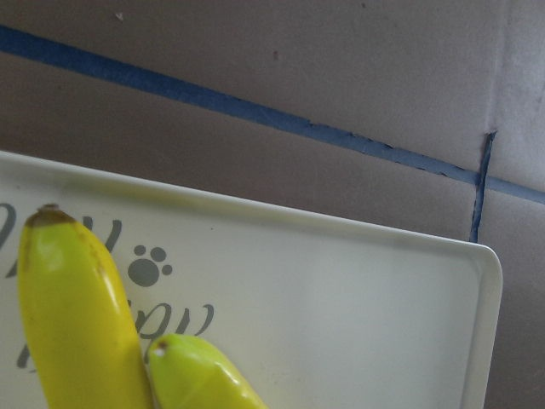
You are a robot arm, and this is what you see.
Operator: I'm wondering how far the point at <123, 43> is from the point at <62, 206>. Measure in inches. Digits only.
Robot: 3.0
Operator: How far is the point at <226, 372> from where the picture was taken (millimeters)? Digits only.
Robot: 141
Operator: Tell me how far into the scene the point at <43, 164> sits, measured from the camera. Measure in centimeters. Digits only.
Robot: 15.4
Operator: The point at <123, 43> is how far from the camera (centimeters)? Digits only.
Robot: 17.3
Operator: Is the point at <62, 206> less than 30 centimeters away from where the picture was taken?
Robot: yes
